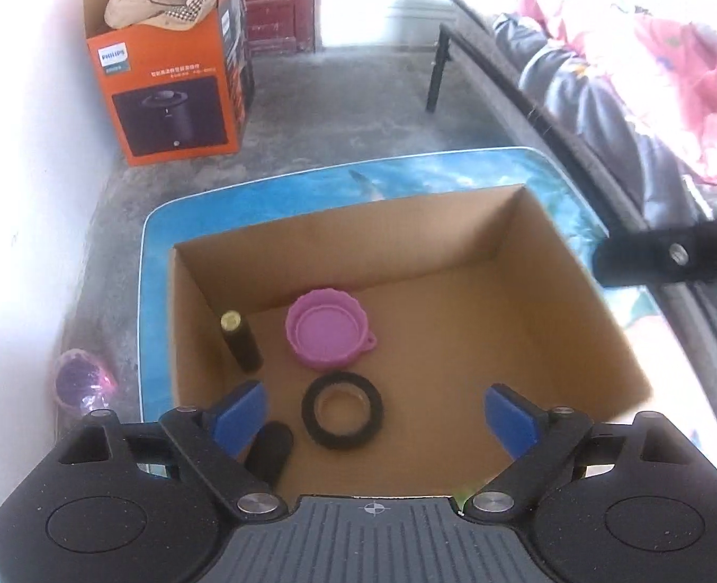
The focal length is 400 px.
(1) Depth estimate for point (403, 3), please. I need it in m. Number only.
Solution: 1.478
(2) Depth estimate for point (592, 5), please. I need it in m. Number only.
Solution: 0.620
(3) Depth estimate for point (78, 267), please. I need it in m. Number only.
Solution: 0.922
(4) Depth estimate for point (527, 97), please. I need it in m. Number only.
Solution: 0.672
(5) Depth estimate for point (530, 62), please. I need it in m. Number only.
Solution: 0.650
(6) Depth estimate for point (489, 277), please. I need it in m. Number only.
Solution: 0.396
